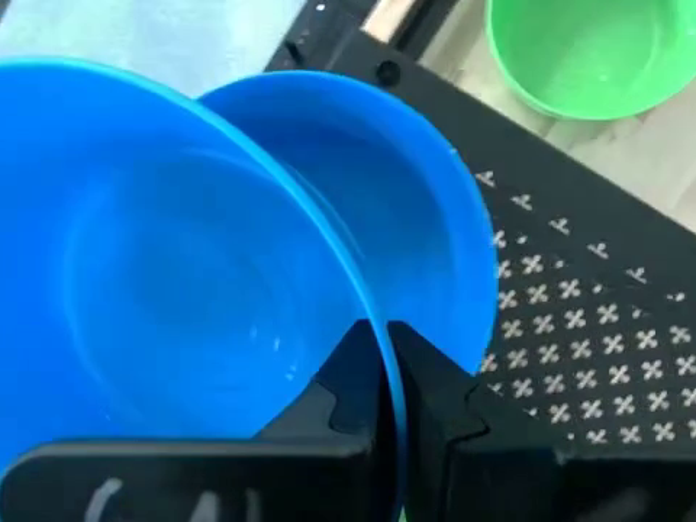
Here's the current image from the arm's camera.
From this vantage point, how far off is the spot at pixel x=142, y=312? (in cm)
14.2 cm
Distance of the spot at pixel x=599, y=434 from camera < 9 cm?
no
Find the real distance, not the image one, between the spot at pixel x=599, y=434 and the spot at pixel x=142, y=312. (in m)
0.167 m
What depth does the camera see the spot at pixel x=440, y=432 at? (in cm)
6.3 cm
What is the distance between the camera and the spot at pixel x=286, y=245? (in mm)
129 mm
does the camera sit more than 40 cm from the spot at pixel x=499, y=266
no
